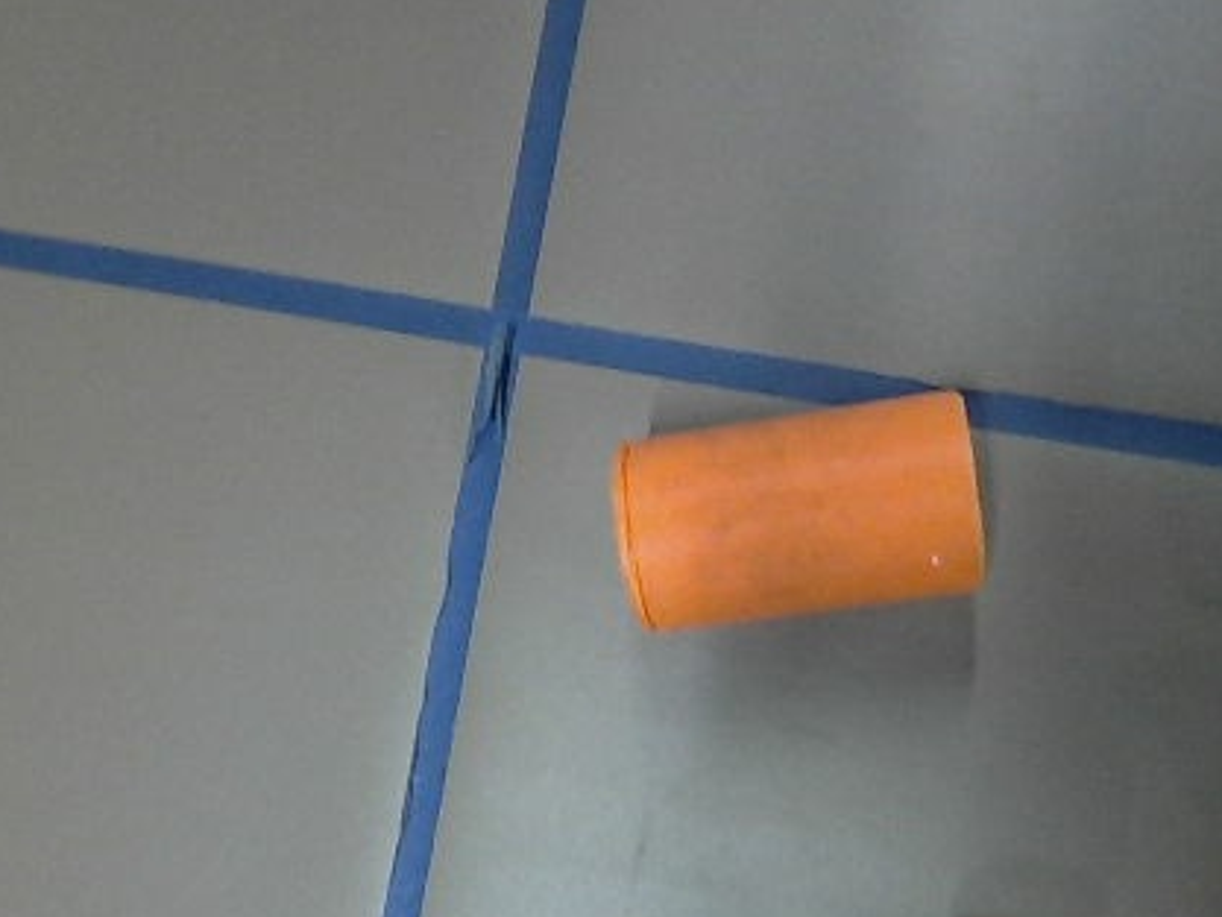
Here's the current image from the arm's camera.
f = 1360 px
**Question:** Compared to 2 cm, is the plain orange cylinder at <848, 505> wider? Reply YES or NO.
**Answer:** YES

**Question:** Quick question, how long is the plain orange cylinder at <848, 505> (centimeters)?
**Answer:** 7.9

